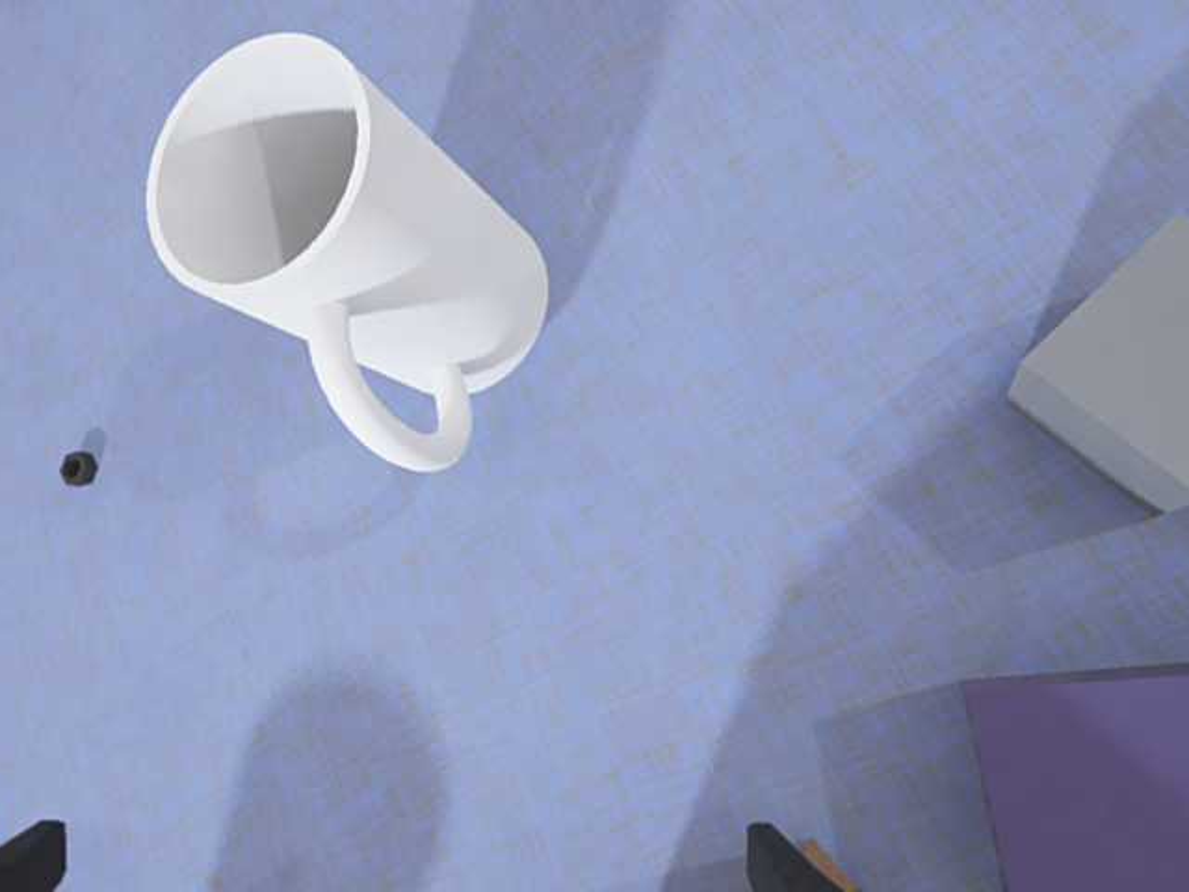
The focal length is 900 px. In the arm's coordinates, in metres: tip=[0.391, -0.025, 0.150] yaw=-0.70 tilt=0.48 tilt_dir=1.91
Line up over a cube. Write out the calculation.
Cube: at (1167, 368)
Spot straight below the gripper: (714, 704)
Error right in the picture ≈ 0.104 m
Error up in the picture ≈ 0.076 m
Picture right, in the arm's axes = (cos(yaw), sin(yaw)) = (cos(-0.70), sin(-0.70)) = (0.765, -0.644)
Picture up, in the arm's axes = (-sin(yaw), cos(yaw)) = (0.644, 0.765)
Move = error right × picture right + error up × picture up = 0.104 × (0.765, -0.644) + 0.076 × (0.644, 0.765) = (0.129, -0.009) m
Target = tip + move = (0.391, -0.025) + (0.129, -0.009) = (0.520, -0.034) m
Length of the move = √(0.129² + (-0.009)²) = 0.129 m
Already lined up (within 0.02 m)? 0.129 ≥ 0.02, so no
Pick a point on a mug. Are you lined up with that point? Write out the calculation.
Mug: at (378, 257)
Spot straight below the gripper: (714, 704)
Error right in the picture ≈ -0.058 m
Error up in the picture ≈ 0.109 m
Picture right, in the arm's axes = (cos(yaw), sin(yaw)) = (cos(-0.70), sin(-0.70)) = (0.765, -0.644)
Picture up, in the arm's axes = (-sin(yaw), cos(yaw)) = (0.644, 0.765)
Move = error right × picture right + error up × picture up = -0.058 × (0.765, -0.644) + 0.109 × (0.644, 0.765) = (0.026, 0.121) m
Target = tip + move = (0.391, -0.025) + (0.026, 0.121) = (0.417, 0.096) m
Length of the move = √(0.026² + 0.121²) = 0.124 m
Lined up (within 0.02 m)? 0.124 ≥ 0.02, so no
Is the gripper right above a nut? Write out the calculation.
Nut: at (75, 465)
Spot straight below the gripper: (714, 704)
Error right in the picture ≈ -0.258 m
Error up in the picture ≈ 0.083 m
Picture right, in the arm's axes = (cos(yaw), sin(yaw)) = (cos(-0.70), sin(-0.70)) = (0.765, -0.644)
Picture up, in the arm's axes = (-sin(yaw), cos(yaw)) = (0.644, 0.765)
Move = error right × picture right + error up × picture up = -0.258 × (0.765, -0.644) + 0.083 × (0.644, 0.765) = (-0.144, 0.230) m
Target = tip + move = (0.391, -0.025) + (-0.144, 0.230) = (0.247, 0.205) m
Length of the move = √((-0.144)² + 0.230²) = 0.271 m
Lined up (within 0.02 m)? 0.271 ≥ 0.02, so no
